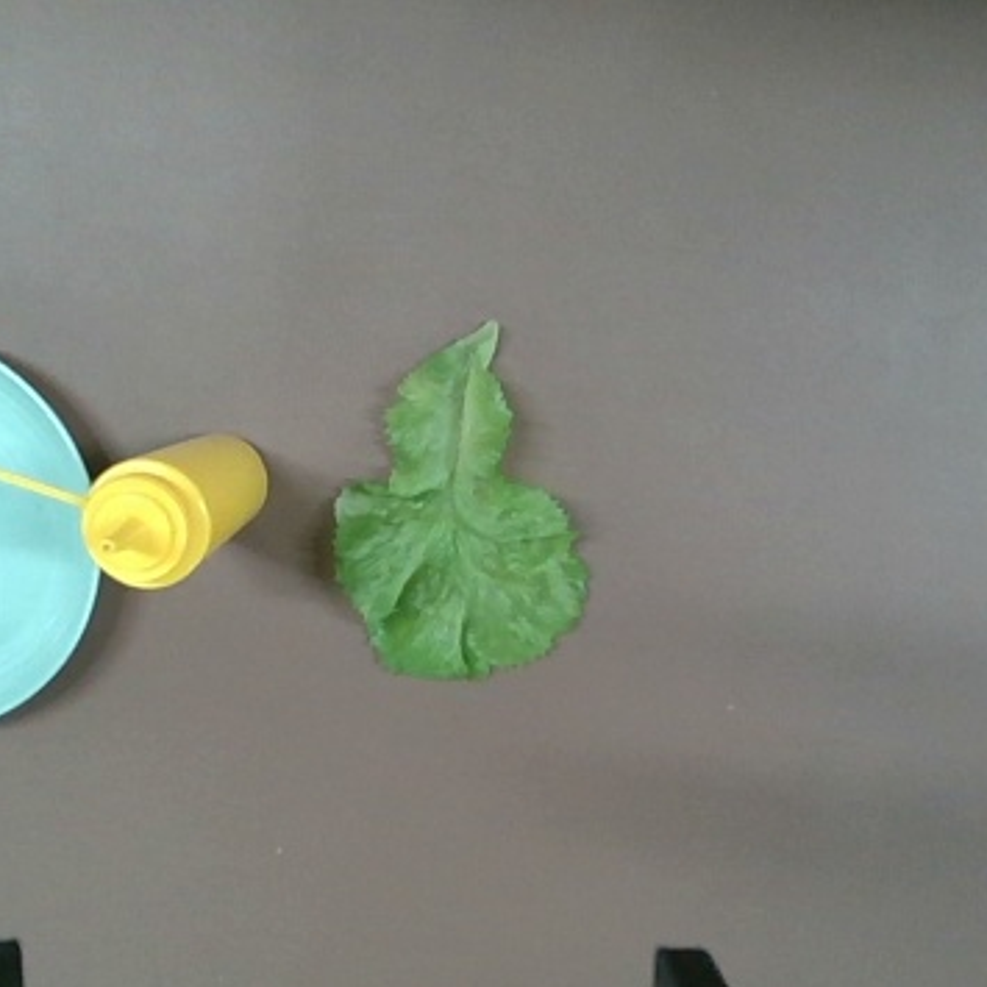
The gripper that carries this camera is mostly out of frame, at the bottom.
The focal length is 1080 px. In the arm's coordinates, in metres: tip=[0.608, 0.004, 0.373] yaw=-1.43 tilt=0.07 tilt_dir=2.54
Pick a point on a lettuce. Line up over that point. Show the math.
Lettuce: at (457, 546)
Going straight down, the gripper lands at: (426, 575)
Error right in the picture ~ 0.015 m
Error up in the picture ~ 0.014 m
Picture right, in the arm's axes = (cos(yaw), sin(yaw)) = (cos(-1.43), sin(-1.43)) = (0.140, -0.990)
Picture up, in the arm's axes = (-sin(yaw), cos(yaw)) = (0.990, 0.140)
Move = error right * picture right + error up * picture up = 0.015 * (0.140, -0.990) + 0.014 * (0.990, 0.140) = (0.016, -0.013) m
Goal = tip + move = (0.608, 0.004) + (0.016, -0.013) = (0.624, -0.009) m
Distance to move = sqrt(0.016**2 + (-0.013)**2) = 0.021 m
Already lined up (within 0.02 m)? 0.021 >= 0.02, so no
